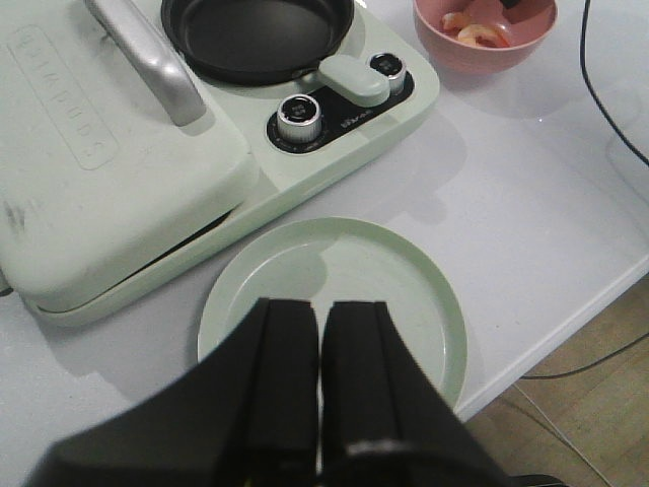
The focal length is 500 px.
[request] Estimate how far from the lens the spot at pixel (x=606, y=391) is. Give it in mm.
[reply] 1112
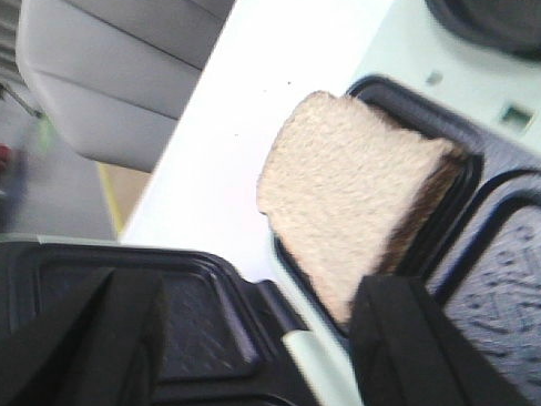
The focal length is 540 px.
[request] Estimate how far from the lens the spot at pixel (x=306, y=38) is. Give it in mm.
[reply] 522
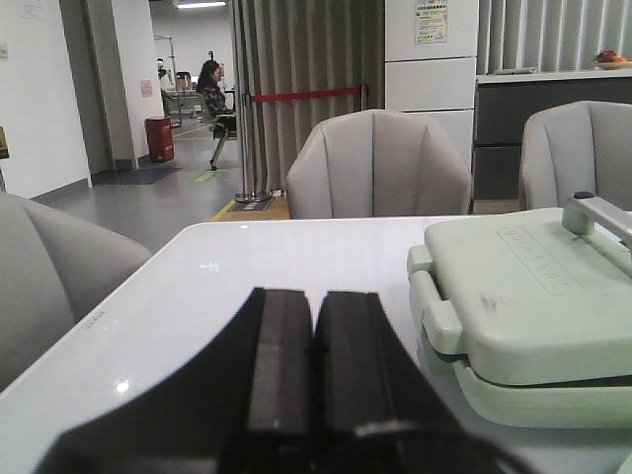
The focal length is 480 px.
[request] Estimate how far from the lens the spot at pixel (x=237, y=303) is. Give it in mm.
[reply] 621
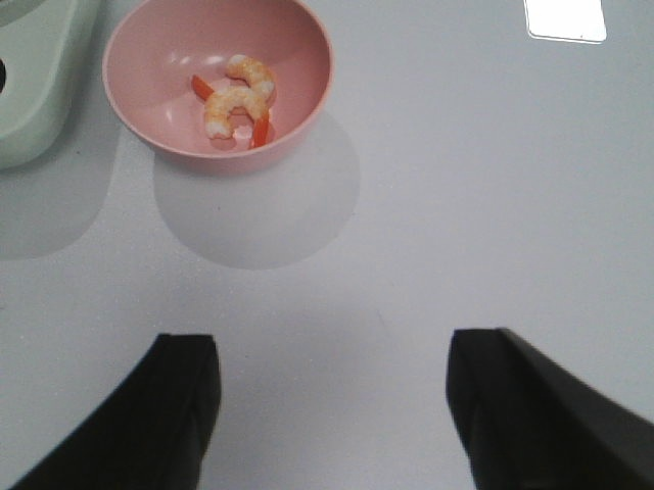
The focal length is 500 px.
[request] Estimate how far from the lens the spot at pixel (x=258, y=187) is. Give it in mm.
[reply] 335
